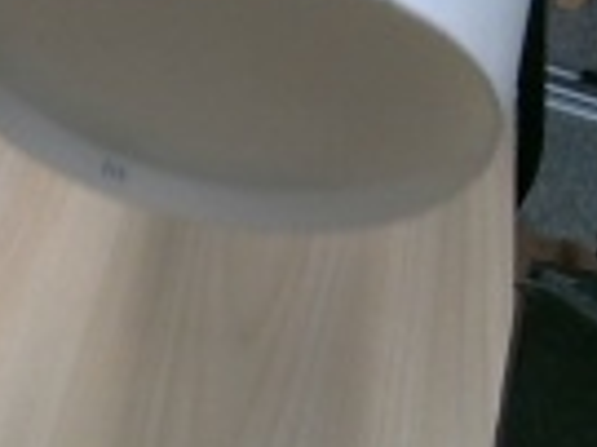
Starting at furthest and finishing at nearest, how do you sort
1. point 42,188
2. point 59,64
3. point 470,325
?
point 470,325 > point 42,188 > point 59,64

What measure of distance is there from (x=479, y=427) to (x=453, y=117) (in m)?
0.176

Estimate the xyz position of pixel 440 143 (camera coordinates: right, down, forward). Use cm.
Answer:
(1.2, -0.7, 9.2)

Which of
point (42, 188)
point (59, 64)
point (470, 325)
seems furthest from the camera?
point (470, 325)

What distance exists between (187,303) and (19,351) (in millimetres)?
45

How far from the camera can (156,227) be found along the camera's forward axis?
9.91 inches

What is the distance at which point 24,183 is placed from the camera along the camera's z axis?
9.66 inches

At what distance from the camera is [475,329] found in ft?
0.882

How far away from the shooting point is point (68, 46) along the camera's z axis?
0.086 meters

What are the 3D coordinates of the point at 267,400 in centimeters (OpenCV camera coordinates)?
(-0.8, 4.2, 23.3)

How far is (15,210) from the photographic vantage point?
0.240 metres

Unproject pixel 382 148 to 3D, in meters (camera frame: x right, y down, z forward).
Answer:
(0.007, -0.007, 0.095)

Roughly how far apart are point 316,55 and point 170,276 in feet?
0.551

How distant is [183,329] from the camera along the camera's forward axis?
23.6 cm

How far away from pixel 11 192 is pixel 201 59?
0.170m

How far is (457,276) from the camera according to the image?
0.278m

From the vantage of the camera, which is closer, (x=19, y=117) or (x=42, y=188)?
(x=19, y=117)

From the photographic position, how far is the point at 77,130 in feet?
0.328

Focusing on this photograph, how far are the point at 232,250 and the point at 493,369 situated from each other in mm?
72

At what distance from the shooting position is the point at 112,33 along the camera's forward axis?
83 millimetres
